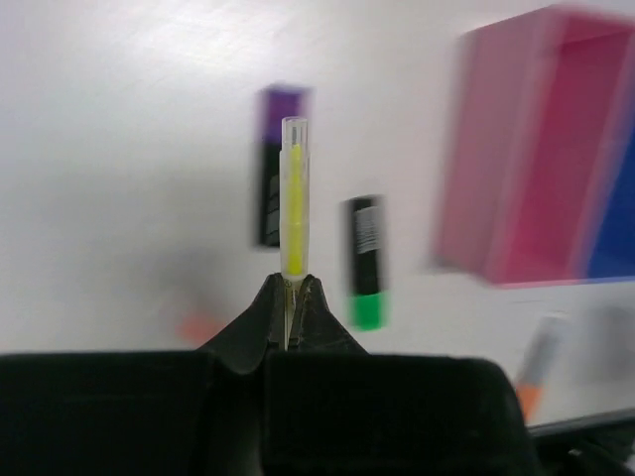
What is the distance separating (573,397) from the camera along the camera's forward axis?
439 mm

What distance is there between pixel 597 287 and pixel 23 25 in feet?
1.681

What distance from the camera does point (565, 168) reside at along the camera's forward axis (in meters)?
0.274

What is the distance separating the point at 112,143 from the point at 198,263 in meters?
0.092

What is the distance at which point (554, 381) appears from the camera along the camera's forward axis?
0.420m

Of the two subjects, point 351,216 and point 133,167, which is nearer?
point 133,167

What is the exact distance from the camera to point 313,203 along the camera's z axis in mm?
280

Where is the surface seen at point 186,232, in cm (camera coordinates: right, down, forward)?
(-8.3, -0.6, 26.0)

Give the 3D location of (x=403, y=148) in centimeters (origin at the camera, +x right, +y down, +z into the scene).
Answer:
(6.9, -6.9, 28.8)

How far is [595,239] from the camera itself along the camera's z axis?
0.327 metres

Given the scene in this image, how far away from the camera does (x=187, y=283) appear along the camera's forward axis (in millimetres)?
270

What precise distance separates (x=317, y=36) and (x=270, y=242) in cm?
13.8

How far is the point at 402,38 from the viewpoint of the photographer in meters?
0.264

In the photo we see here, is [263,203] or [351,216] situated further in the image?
[351,216]

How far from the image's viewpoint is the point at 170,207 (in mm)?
252

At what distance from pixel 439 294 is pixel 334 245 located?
0.111 m

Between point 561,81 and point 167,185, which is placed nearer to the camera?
point 167,185
